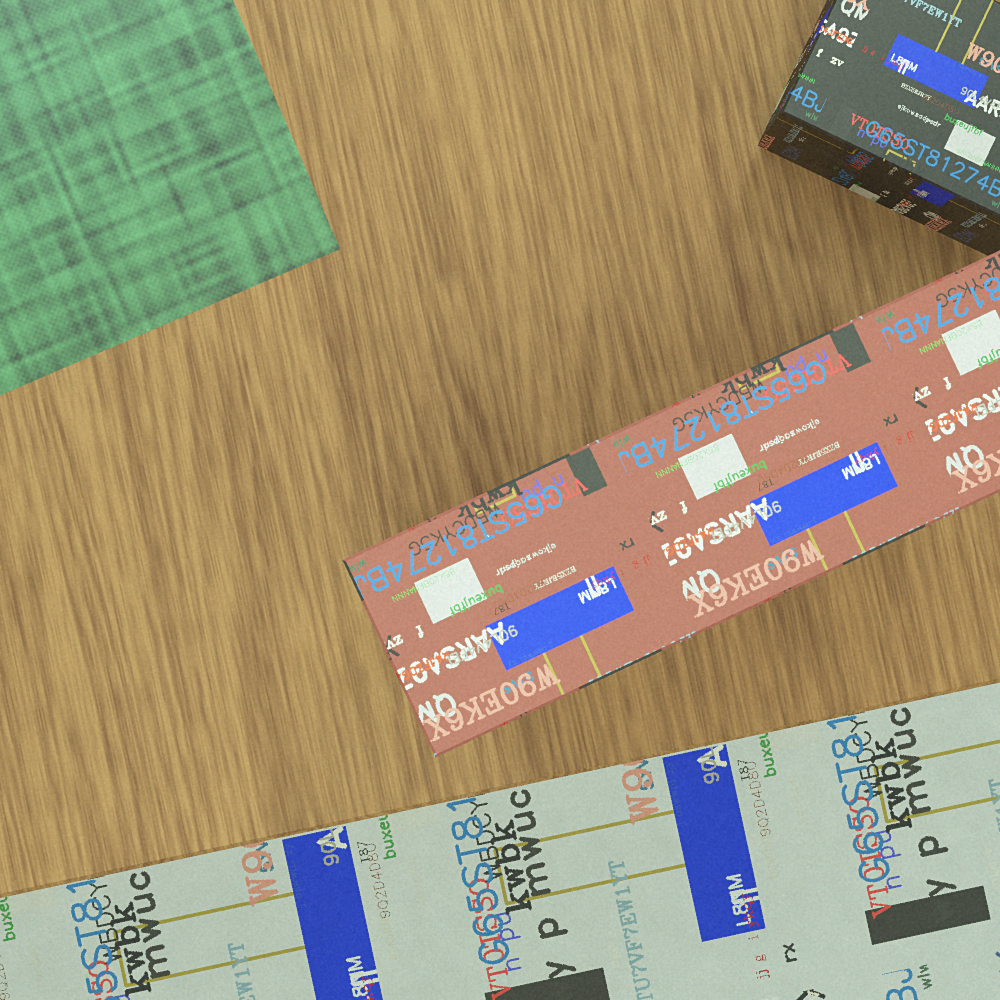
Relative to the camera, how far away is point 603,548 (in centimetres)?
50.5

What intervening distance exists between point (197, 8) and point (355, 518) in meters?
0.212

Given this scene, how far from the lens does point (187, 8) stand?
76.7cm

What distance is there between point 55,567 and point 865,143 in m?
0.352

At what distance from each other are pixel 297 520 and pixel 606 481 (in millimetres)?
283

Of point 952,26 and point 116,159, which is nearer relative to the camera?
point 952,26

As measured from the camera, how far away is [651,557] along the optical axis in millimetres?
505

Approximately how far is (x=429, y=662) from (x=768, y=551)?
0.093 meters

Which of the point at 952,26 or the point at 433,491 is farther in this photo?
the point at 433,491

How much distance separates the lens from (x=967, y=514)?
0.766 metres

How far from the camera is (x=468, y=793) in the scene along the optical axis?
76.6 cm

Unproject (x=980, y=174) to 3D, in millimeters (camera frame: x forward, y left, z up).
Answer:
(702, -174, 118)

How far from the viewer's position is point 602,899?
1521 mm

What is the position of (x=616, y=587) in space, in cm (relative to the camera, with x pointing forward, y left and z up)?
(50.5, -3.0, -2.3)

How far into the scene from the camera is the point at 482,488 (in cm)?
76.6

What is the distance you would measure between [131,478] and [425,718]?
298 mm

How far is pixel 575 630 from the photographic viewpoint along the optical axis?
50.5 centimetres

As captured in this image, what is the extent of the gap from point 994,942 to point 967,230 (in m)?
0.924

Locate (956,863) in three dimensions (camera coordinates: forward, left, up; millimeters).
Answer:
(1522, -359, -286)

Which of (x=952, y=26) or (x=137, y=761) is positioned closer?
(x=952, y=26)

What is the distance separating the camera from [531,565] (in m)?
0.505
